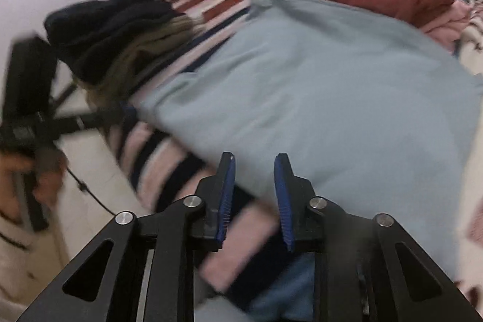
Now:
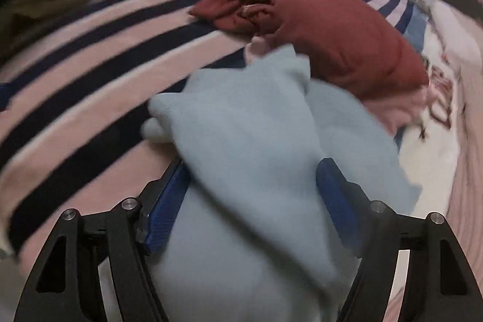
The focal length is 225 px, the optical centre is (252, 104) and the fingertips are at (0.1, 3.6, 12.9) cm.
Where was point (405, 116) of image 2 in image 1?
[452, 33]
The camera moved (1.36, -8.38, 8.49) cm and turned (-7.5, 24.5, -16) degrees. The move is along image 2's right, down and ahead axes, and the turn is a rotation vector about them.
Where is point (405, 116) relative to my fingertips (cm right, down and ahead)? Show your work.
Same point in image 1: (452, 33)
Lens distortion: too large to triangulate
Estimated depth ≈ 22.8 cm
Right of the camera ≈ 18.8 cm
Down from the camera ≈ 1.5 cm
Offset = (right, down, depth) - fingertips = (18.8, 1.5, 22.8) - (0.1, 3.6, 12.9) = (18.7, -2.1, 9.9) cm
Would closing now pinch that exact spot? no
